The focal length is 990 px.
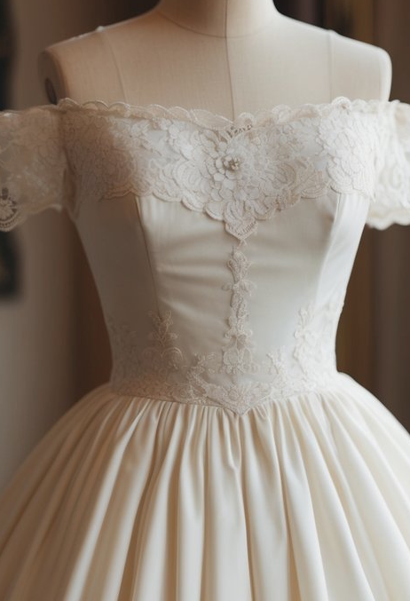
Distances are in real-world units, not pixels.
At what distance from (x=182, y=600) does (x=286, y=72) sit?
0.77 metres

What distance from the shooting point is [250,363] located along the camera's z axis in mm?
1410

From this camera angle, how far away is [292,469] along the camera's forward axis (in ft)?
4.43

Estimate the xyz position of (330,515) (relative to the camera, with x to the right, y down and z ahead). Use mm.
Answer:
(168, 286, 1329)

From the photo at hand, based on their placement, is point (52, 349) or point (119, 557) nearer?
point (119, 557)

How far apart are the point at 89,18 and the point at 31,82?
26cm

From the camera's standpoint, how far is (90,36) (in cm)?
150

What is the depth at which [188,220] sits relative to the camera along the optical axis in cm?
137

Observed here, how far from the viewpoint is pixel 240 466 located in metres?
1.34

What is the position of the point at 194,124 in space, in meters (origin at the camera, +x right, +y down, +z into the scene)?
(-0.01, -0.25, 1.39)

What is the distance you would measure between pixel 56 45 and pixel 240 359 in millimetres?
556

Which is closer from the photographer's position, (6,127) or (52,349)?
(6,127)

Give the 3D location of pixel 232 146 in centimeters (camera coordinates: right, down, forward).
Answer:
(4, -22, 138)

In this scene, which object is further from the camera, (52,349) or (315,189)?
(52,349)

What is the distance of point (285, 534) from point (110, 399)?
35cm

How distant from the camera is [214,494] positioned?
1311 mm

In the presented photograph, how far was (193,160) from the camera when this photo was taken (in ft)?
4.51

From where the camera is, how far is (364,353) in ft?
7.61

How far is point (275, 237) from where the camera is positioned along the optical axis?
1.39 m

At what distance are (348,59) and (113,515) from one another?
767 millimetres

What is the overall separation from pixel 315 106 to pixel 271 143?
9 cm
